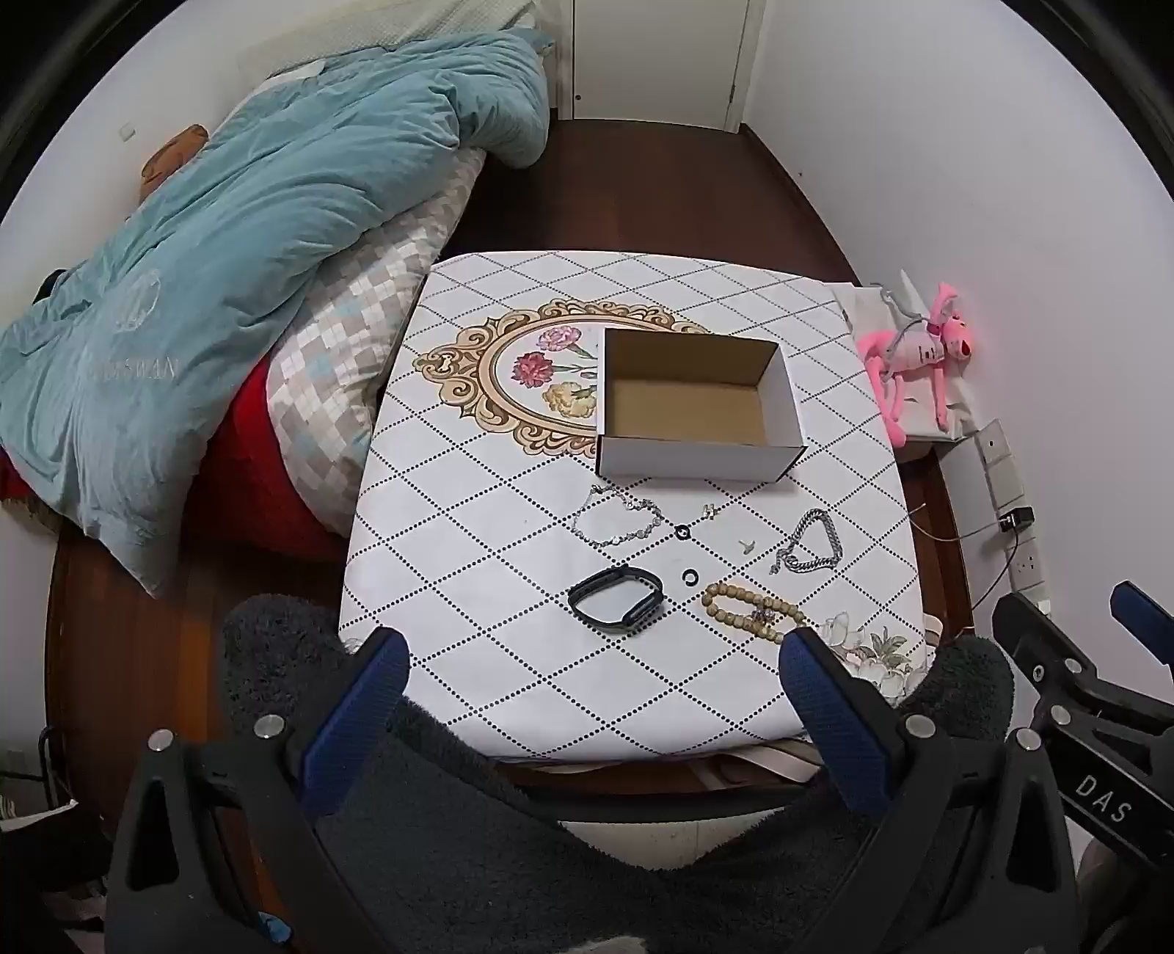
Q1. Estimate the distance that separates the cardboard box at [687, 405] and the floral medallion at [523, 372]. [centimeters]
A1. About 17.4cm

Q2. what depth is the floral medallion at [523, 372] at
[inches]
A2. About 18.1in

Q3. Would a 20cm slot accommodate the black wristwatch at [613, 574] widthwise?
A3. Yes

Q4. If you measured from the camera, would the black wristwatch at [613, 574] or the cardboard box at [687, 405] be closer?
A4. The black wristwatch

